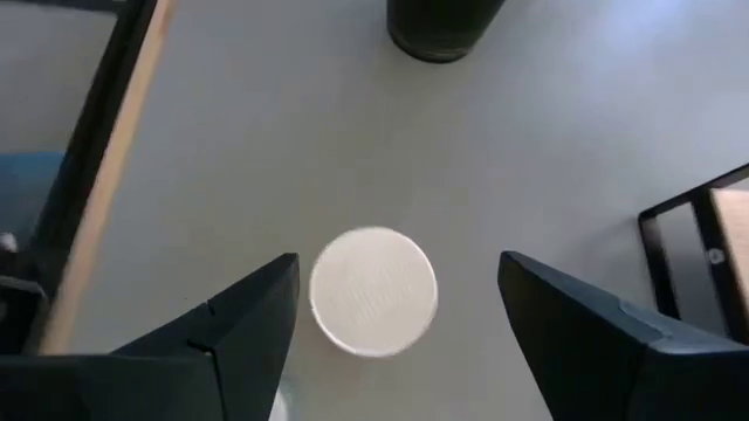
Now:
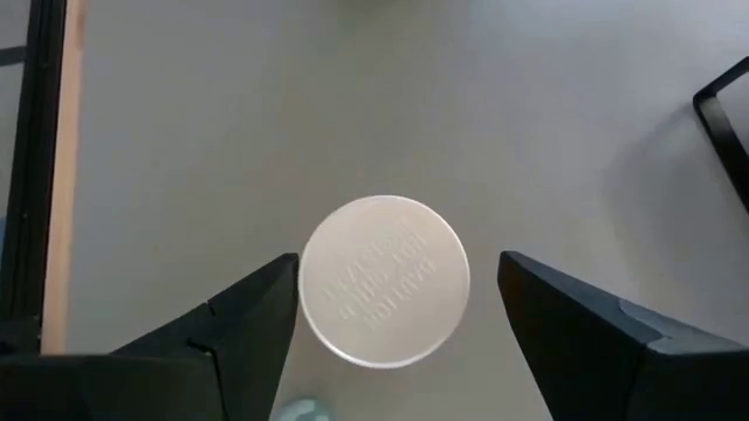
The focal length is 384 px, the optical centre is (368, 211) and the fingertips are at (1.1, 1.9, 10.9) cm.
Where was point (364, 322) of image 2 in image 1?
[355, 318]
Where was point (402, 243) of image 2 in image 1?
[390, 264]
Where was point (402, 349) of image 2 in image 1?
[382, 341]
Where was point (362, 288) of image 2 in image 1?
[356, 293]
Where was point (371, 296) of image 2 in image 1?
[362, 300]
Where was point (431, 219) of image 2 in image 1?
[413, 250]
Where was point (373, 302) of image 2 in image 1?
[363, 304]
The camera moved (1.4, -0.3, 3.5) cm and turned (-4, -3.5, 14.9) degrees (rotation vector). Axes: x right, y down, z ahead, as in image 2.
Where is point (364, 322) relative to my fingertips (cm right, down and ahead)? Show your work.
Match in image 1: (355, 318)
Lens distortion: small
Corrected for the turn = (355, 318) rotated by (4, 3.5, -14.9) degrees = (402, 287)
Shift in x = 402 - 364 = 38 px
Pixels from centre = 402 - 368 = 34 px
Depth = (focal length * move right - pixels from centre * move ahead) / shift = (384 * 1.4 - 34 * 3.5) / 38 = (537.6 - 119) / 38 = 418.6 / 38 = 11.0 cm
Right of the camera = (x - centre x) * depth / focal length = (364 - 368) * 11.0 / 384 = -0.1 cm
Down from the camera = (y - centre y) * depth / focal length = (322 - 211) * 11.0 / 384 = 3.2 cm
From the fingertips = (right, down, depth) - fingertips = (-0.1, 3.2, 11.0) - (1.1, 1.9, 10.9) = (-1.2, 1.3, 0.1) cm
Would the fingertips close on that exact spot? maybe
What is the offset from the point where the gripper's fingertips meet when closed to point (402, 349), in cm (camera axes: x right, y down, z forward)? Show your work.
Match in image 1: (382, 341)
Lens distortion: small
Corrected for the turn = (382, 341) rotated by (4, 3.5, -14.9) degrees = (434, 302)
Shift in y = 302 - 349 = -47 px
Pixels from centre = 302 - 211 = 91 px
Depth = (focal length * move down - pixels from centre * move ahead) / shift = (384 * (-0.3) - 91 * 3.5) / (-47) = (-115.2 - 318.5) / (-47) = -433.7 / (-47) = 9.2 cm
Right of the camera = (x - centre x) * depth / focal length = (402 - 368) * 9.2 / 384 = 0.8 cm
Down from the camera = (y - centre y) * depth / focal length = (349 - 211) * 9.2 / 384 = 3.3 cm
From the fingertips = (right, down, depth) - fingertips = (0.8, 3.3, 9.2) - (1.1, 1.9, 10.9) = (-0.3, 1.4, -1.7) cm
Would the fingertips close on that exact spot? yes
